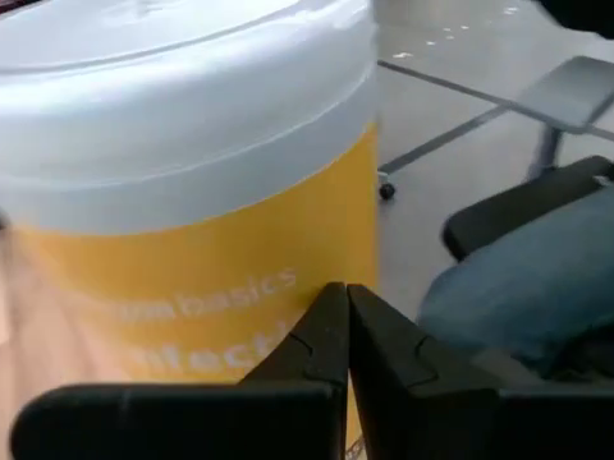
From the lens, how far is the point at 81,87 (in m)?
0.07

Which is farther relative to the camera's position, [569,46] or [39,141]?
[569,46]

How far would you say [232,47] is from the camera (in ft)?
0.26

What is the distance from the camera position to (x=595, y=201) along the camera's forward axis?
0.50 metres

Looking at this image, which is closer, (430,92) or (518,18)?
(430,92)

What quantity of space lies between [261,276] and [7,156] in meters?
0.06

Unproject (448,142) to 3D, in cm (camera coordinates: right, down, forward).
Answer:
(58.0, -35.9, 169.7)

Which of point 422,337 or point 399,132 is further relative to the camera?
point 399,132

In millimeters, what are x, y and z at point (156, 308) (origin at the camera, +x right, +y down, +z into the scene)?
(-37, 19, 101)

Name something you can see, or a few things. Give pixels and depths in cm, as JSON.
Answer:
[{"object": "white lid", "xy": [172, 109], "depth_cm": 7.6}]

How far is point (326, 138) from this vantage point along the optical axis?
9.5 cm

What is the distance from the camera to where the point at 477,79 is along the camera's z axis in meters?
2.12

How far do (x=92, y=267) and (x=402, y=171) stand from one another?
1.55 meters

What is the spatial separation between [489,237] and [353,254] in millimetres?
458

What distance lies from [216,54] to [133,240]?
0.04m

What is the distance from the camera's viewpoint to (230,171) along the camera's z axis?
0.09m

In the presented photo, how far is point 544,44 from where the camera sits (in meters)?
2.36

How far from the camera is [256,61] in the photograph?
79 millimetres
